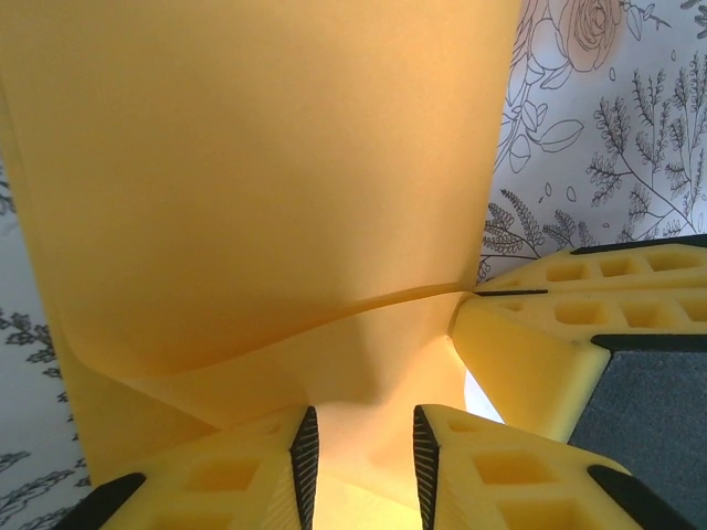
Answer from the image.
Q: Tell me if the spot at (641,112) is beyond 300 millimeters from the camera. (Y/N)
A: N.
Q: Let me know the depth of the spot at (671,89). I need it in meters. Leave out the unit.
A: 0.151
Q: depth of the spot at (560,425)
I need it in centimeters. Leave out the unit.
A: 8.8
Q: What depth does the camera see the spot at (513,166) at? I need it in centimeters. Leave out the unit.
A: 11.5
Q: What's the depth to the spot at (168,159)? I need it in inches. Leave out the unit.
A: 2.7
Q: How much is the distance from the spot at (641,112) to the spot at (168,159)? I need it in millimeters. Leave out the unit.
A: 151
